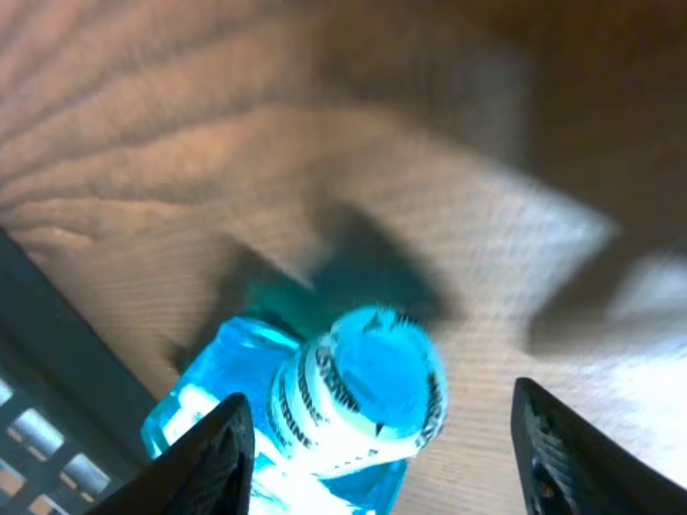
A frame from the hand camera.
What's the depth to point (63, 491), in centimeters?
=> Approximately 23.8cm.
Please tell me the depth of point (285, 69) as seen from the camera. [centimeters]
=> Estimated at 9.0cm.
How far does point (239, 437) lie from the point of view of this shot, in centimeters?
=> Its depth is about 8.9cm.
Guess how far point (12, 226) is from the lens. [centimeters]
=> Maybe 22.9cm.
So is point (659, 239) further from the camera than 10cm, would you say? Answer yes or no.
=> No.
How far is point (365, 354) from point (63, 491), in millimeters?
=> Around 223mm, point to point.
